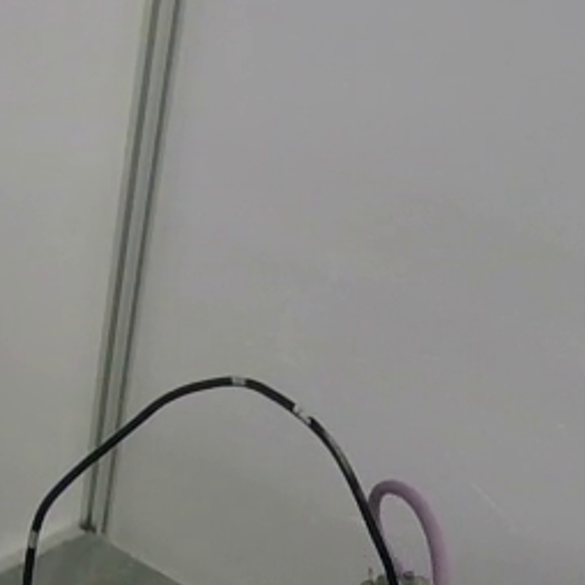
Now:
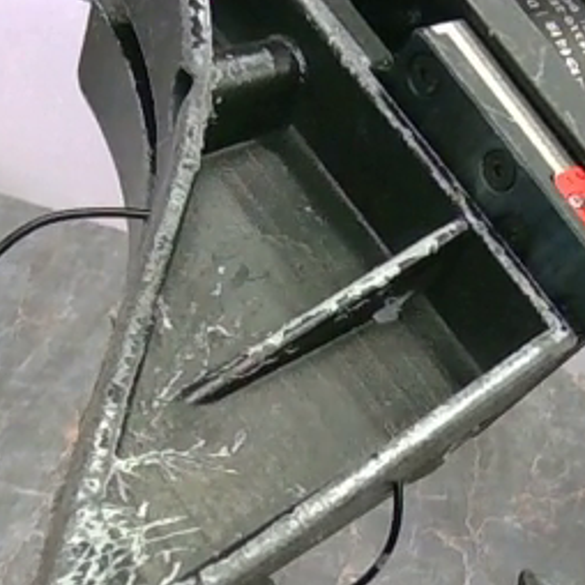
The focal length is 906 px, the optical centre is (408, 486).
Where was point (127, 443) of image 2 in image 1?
moved
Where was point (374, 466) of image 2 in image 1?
moved
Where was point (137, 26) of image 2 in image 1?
moved
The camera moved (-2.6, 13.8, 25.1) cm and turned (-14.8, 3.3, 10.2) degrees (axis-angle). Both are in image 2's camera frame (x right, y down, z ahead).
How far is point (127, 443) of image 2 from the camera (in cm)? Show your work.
Match in image 1: it moved, so can't triangulate
Depth ≈ 11.2 cm
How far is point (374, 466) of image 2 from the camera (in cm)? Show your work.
Match in image 1: it moved, so can't triangulate
Depth ≈ 12.0 cm
